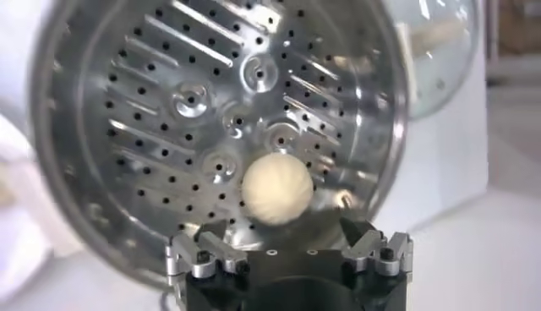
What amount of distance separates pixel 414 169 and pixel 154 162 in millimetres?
471

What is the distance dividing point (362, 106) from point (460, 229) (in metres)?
0.440

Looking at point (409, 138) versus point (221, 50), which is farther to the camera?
point (409, 138)

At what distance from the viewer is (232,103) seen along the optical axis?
0.269 m

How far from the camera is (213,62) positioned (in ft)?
0.844

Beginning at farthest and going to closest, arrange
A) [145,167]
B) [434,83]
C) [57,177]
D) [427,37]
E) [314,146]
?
[434,83]
[427,37]
[314,146]
[145,167]
[57,177]

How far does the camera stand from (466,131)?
571 mm

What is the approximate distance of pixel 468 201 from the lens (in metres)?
0.585

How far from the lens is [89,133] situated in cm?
22.7

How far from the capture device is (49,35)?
6.43 inches

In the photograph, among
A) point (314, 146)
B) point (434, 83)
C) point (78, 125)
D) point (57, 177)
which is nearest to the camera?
point (57, 177)

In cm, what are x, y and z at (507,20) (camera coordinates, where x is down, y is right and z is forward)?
(-74.6, 126.5, 150.6)

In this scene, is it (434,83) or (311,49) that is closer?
(311,49)

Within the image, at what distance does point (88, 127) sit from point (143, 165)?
0.053 metres

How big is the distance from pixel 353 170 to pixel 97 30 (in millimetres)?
264

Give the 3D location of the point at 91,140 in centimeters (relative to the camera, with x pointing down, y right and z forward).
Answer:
(-1.5, -15.0, 22.9)

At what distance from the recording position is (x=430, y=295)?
44.7 centimetres

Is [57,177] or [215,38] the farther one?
[215,38]

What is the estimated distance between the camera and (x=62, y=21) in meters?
0.171

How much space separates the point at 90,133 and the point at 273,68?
0.171m

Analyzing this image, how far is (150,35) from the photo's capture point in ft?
0.777

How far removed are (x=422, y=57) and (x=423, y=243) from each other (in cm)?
35.7

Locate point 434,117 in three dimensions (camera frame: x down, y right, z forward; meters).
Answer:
(-0.081, 0.311, 0.538)
